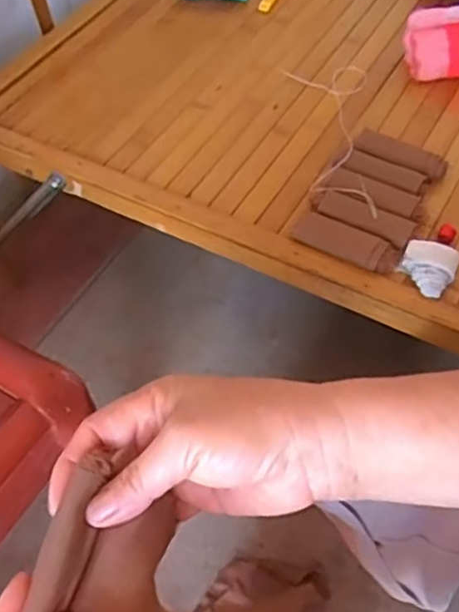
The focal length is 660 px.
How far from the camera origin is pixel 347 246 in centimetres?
61.0

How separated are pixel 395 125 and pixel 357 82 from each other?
7.2cm

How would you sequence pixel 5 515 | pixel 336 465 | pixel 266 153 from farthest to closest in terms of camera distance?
pixel 266 153, pixel 5 515, pixel 336 465

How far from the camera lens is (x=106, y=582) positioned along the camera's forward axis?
28.7 centimetres

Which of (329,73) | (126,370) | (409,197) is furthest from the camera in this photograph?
(126,370)

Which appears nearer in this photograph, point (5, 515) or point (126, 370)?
point (5, 515)

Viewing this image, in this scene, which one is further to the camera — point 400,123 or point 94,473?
point 400,123

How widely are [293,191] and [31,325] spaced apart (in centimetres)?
48.5

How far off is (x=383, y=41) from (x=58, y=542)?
69.9 centimetres

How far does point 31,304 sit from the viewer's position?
0.969 m

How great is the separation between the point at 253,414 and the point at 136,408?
0.061 metres

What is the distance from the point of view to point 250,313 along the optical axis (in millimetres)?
952

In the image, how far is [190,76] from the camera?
77.3 centimetres

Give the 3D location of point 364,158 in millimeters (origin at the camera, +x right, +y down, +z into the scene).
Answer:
(138, -151, 671)

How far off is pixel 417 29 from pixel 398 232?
29.8 centimetres

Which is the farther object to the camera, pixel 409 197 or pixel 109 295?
pixel 109 295

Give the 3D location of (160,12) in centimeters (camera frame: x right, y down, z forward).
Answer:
(-8.9, -37.7, 85.0)

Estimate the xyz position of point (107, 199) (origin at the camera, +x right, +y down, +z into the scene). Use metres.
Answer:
(-0.126, -0.110, 0.690)

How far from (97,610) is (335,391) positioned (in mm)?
140

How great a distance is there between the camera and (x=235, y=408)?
0.292 m

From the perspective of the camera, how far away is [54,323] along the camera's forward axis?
954mm

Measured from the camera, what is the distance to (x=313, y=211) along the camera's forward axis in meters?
0.632

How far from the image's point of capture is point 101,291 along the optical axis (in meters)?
0.954
